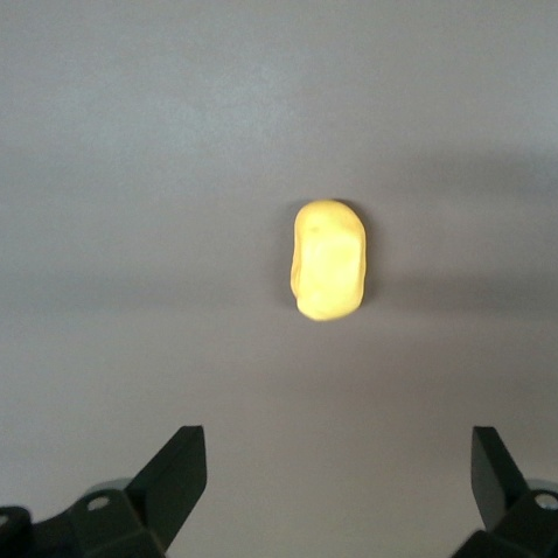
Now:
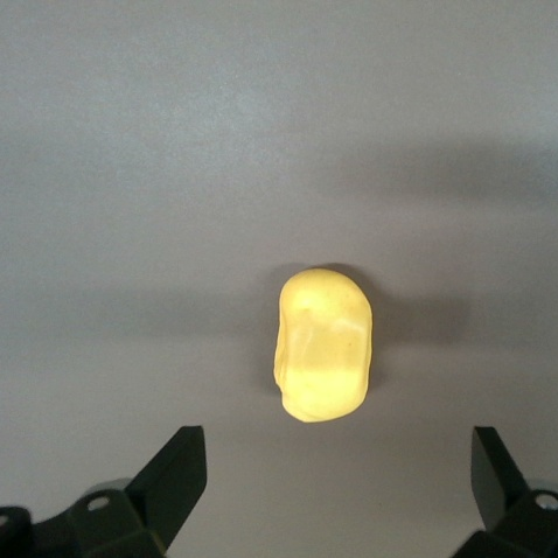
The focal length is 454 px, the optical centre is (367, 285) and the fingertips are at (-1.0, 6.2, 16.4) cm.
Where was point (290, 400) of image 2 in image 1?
[302, 300]
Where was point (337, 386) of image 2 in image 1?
[339, 286]
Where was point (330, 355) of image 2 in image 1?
[333, 262]
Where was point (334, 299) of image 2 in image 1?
[336, 219]
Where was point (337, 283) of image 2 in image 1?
[339, 208]
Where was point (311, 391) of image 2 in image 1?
[319, 291]
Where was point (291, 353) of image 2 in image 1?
[303, 261]
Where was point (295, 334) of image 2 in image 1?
[307, 247]
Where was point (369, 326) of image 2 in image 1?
[363, 241]
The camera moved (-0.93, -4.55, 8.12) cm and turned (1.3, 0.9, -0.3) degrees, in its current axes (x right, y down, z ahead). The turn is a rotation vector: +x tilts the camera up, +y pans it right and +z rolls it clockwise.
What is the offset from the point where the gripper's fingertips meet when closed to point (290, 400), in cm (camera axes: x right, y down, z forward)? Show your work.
Match in image 1: (302, 300)
Lens distortion: small
Without the rotation = (302, 300) rotated by (-1.3, -0.9, 0.3) degrees = (295, 310)
Disparity in y = 310 - 400 = -90 px
Pixels from centre = 310 - 285 = 25 px
Depth = (focal length · move down - pixels from centre · move ahead) / disparity = (454 · (-4.55) - 25 · 8.12) / (-90) = (-2065.7 - 203) / (-90) = -2268.7 / (-90) = 25.2 cm
Right of the camera = (x - centre x) · depth / focal length = (290 - 367) · 25.2 / 454 = -4.3 cm
Down from the camera = (y - centre y) · depth / focal length = (400 - 285) · 25.2 / 454 = 6.4 cm
From the fingertips = (right, down, depth) - fingertips = (-4.3, 6.4, 25.2) - (-1.0, 6.2, 16.4) = (-3.3, 0.2, 8.8) cm
Is that point where the fingertips would close? no
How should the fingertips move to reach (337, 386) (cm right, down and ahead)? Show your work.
Match in image 1: (339, 286)
Lens distortion: small
Without the rotation = (339, 286) rotated by (-1.3, -0.9, 0.3) degrees = (332, 296)
Disparity in y = 296 - 386 = -90 px
Pixels from centre = 296 - 285 = 11 px
Depth = (focal length · move down - pixels from centre · move ahead) / disparity = (454 · (-4.55) - 11 · 8.12) / (-90) = (-2065.7 - 89.32) / (-90) = -2155.02 / (-90) = 23.9 cm
Right of the camera = (x - centre x) · depth / focal length = (337 - 367) · 23.9 / 454 = -1.6 cm
Down from the camera = (y - centre y) · depth / focal length = (386 - 285) · 23.9 / 454 = 5.3 cm
From the fingertips = (right, down, depth) - fingertips = (-1.6, 5.3, 23.9) - (-1.0, 6.2, 16.4) = (-0.6, -0.9, 7.5) cm
Is that point where the fingertips would close? no
